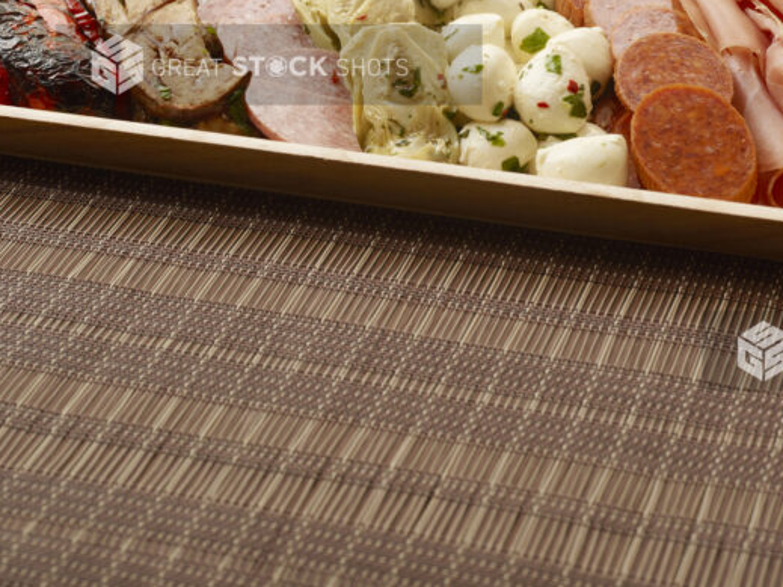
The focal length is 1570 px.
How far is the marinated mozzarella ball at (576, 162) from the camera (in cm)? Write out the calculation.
Endpoints: (536, 152), (628, 162)
Real span ≈ 11.8 cm
Span in the image = sqrt((628 - 536)^2 + (162 - 152)^2) = 93 px
Depth = focal length * real span / span in the image = 1570 * 11.8 / 93 = 199.2 cm
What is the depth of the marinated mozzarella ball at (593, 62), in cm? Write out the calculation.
Endpoints: (557, 35), (604, 89)
Real span ≈ 9.8 cm
Span in the image = sqrt((604 - 557)^2 + (89 - 35)^2) = 72 px
Depth = focal length * real span / span in the image = 1570 * 9.8 / 72 = 213.7 cm
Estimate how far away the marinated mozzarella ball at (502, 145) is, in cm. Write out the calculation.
Endpoints: (459, 138), (537, 147)
Real span ≈ 10.3 cm
Span in the image = sqrt((537 - 459)^2 + (147 - 138)^2) = 79 px
Depth = focal length * real span / span in the image = 1570 * 10.3 / 79 = 204.7 cm
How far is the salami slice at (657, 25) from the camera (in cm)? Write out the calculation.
Endpoints: (609, 41), (689, 19)
Real span ≈ 11.4 cm
Span in the image = sqrt((689 - 609)^2 + (41 - 19)^2) = 83 px
Depth = focal length * real span / span in the image = 1570 * 11.4 / 83 = 215.6 cm
